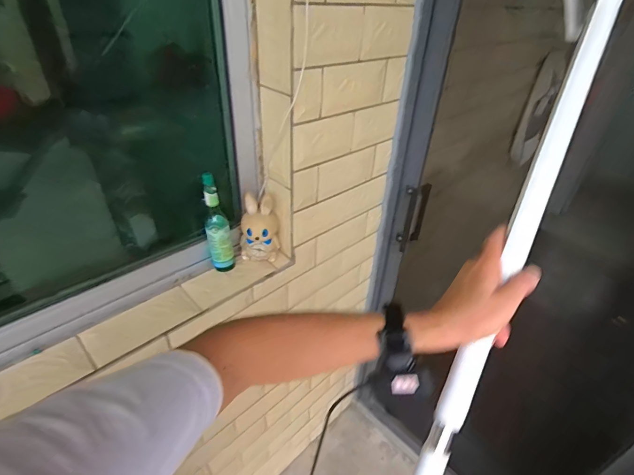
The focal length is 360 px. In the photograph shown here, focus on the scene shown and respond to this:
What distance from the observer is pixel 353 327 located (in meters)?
0.396

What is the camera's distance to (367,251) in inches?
46.23

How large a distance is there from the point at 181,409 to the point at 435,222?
57.00 inches

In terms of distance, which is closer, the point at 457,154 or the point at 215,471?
the point at 215,471

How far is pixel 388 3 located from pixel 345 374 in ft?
4.366

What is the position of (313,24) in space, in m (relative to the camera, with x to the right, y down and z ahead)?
(-0.004, -0.374, 0.639)

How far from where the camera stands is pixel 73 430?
0.246 meters

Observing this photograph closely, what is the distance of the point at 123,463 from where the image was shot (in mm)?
277

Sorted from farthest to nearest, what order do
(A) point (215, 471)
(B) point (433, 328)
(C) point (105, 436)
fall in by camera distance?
(A) point (215, 471) > (B) point (433, 328) > (C) point (105, 436)

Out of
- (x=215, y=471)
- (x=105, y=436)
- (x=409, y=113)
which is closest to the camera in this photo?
(x=105, y=436)

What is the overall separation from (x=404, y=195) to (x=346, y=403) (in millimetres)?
1126

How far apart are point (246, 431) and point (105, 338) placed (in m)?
0.612

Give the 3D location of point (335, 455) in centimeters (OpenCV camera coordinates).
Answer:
(8.4, 92.6, 154.3)

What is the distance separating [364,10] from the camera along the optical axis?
0.716m

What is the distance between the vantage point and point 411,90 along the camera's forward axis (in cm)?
91.1

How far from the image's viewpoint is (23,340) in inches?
26.53

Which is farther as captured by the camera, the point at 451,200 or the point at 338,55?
the point at 451,200

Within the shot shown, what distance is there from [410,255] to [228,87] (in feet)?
3.820

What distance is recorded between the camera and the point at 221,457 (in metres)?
1.111

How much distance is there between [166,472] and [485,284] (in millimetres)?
343

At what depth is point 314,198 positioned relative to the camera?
87.5cm

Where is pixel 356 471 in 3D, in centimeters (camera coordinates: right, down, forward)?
(16.6, 97.2, 150.6)

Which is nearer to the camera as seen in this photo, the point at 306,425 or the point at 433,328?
the point at 433,328
